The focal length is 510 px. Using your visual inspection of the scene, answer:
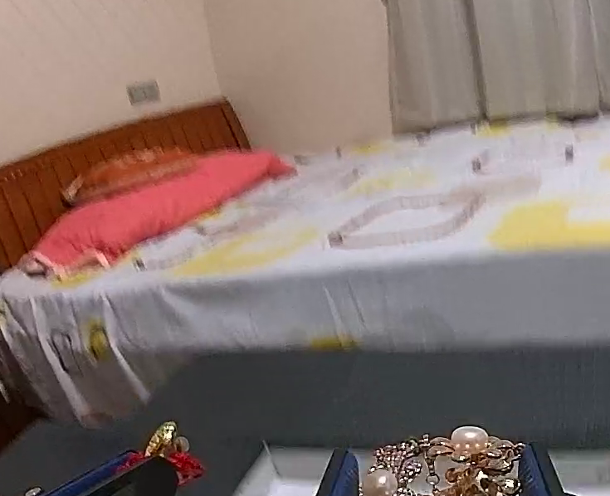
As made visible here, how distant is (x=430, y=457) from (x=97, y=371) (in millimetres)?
977

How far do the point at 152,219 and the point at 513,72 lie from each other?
1.280m

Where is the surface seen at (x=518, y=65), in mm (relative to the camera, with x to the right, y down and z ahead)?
(707, -674, 1615)

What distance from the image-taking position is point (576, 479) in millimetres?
257

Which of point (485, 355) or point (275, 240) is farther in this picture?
point (275, 240)

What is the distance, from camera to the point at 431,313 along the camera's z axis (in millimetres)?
551

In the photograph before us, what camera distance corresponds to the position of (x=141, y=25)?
200.1 centimetres

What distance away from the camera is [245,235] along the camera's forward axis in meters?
1.008

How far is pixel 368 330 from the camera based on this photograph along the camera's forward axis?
598 millimetres

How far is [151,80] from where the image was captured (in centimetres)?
207.2

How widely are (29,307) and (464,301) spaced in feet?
3.398

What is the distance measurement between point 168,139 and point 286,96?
555 millimetres

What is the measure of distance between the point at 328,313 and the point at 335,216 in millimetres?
342

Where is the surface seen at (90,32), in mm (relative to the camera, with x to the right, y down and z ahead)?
(-903, -875, 1796)

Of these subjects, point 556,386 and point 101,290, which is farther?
point 101,290

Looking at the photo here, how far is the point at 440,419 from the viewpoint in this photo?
0.404 meters

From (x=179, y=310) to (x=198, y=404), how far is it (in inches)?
10.53

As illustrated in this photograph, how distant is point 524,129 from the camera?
5.063 feet

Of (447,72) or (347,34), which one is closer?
(447,72)

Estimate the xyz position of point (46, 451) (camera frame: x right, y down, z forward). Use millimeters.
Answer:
(-333, 223, 531)

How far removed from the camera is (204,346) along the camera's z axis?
2.490 feet

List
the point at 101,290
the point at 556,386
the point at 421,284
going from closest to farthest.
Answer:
the point at 556,386, the point at 421,284, the point at 101,290

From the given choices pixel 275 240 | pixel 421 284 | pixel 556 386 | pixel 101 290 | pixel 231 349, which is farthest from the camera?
pixel 101 290
